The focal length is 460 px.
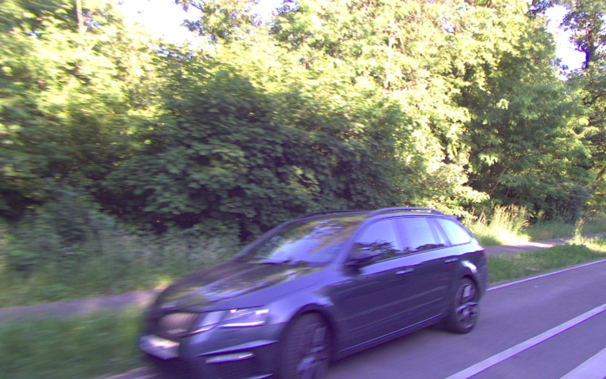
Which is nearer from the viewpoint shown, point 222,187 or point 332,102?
point 222,187

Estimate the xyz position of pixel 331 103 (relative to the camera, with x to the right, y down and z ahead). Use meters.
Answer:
(0.76, -2.28, 12.83)

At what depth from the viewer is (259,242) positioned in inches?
205

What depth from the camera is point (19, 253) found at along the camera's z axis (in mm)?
6995

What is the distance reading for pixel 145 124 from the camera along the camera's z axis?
12.3 metres

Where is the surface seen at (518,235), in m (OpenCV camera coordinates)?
(8.70, 1.79, 19.02)

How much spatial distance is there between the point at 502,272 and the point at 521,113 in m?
13.4

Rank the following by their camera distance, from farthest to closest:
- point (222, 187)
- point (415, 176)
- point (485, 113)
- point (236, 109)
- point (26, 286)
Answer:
point (485, 113)
point (415, 176)
point (236, 109)
point (222, 187)
point (26, 286)

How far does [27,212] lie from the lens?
11.0 metres

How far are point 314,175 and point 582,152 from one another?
23.0m

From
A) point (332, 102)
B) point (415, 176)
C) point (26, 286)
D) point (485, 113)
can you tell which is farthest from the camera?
point (485, 113)

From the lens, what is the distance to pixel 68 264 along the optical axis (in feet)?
26.1

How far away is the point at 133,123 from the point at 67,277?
186 inches

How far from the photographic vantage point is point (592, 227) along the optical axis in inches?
1009

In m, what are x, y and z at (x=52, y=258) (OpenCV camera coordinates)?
(-4.51, 1.18, 8.10)

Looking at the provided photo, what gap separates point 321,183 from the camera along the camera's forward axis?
42.5ft

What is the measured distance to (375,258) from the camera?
519cm

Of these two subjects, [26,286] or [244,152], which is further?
[244,152]

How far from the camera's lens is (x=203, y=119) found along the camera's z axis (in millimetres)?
12004

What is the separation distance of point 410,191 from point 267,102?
5978 millimetres

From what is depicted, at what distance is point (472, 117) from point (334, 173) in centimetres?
1147

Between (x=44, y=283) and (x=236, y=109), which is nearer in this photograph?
(x=44, y=283)

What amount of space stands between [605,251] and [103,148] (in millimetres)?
15276
